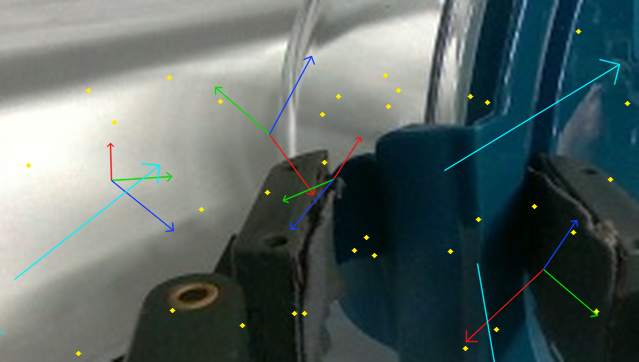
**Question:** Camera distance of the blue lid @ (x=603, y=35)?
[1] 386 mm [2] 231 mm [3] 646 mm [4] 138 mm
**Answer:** [4] 138 mm

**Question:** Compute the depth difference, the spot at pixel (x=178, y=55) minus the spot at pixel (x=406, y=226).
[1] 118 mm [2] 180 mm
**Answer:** [1] 118 mm

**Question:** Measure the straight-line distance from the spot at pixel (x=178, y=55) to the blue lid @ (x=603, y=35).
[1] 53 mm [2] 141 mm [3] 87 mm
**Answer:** [2] 141 mm

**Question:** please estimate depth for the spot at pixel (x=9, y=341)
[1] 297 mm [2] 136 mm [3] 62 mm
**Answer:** [2] 136 mm

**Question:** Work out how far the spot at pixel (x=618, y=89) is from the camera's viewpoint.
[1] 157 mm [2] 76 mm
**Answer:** [1] 157 mm

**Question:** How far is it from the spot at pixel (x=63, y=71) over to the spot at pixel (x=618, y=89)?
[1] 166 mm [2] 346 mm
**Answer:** [1] 166 mm

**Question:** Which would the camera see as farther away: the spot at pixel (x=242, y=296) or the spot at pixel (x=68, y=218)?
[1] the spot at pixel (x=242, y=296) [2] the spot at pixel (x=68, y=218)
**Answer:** [2] the spot at pixel (x=68, y=218)

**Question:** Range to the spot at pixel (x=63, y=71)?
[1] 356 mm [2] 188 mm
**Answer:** [2] 188 mm

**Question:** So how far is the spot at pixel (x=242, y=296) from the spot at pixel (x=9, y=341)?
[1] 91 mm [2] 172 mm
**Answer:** [1] 91 mm

